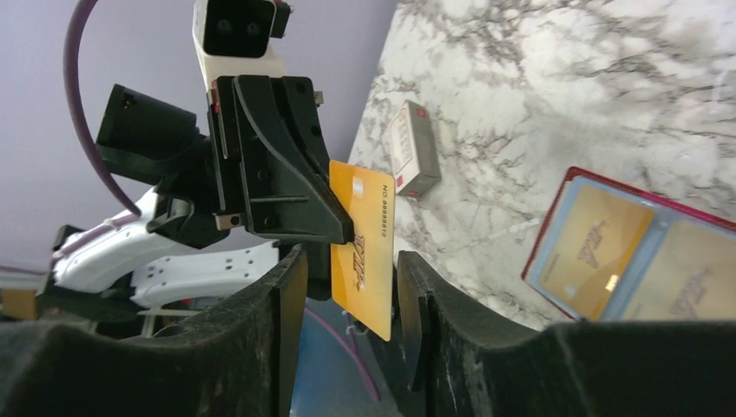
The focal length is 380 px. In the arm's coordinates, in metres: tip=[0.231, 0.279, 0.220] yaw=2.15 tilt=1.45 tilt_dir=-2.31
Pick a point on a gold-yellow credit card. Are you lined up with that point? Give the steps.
Gold-yellow credit card: pixel (364, 188)
Spot straight below the gripper: (644, 294)
Offset right in the picture ≈ -0.016 m
Offset up in the picture ≈ 0.040 m
Picture right, in the arm's axes = (cos(yaw), sin(yaw)) = (cos(2.15), sin(2.15)) = (-0.547, 0.837)
Picture up, in the arm's axes = (-sin(yaw), cos(yaw)) = (-0.837, -0.547)
Move = offset right × picture right + offset up × picture up = -0.016 × (-0.547, 0.837) + 0.040 × (-0.837, -0.547) = (-0.025, -0.035) m
Target = tip + move = (0.231, 0.279) + (-0.025, -0.035) = (0.206, 0.244) m
Distance to move = √((-0.025)² + (-0.035)²) = 0.043 m
Lined up (within 0.02 m)? 0.043 ≥ 0.02, so no
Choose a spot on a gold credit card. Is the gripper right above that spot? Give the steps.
Gold credit card: pixel (686, 290)
Spot straight below the gripper: (644, 294)
Offset right in the picture ≈ 0.022 m
Offset up in the picture ≈ -0.003 m
Picture right, in the arm's axes = (cos(yaw), sin(yaw)) = (cos(2.15), sin(2.15)) = (-0.547, 0.837)
Picture up, in the arm's axes = (-sin(yaw), cos(yaw)) = (-0.837, -0.547)
Move = offset right × picture right + offset up × picture up = 0.022 × (-0.547, 0.837) + (-0.003) × (-0.837, -0.547) = (-0.010, 0.020) m
Target = tip + move = (0.231, 0.279) + (-0.010, 0.020) = (0.221, 0.299) m
Distance to move = √((-0.010)² + 0.020²) = 0.022 m
Lined up (within 0.02 m)? 0.022 ≥ 0.02, so no
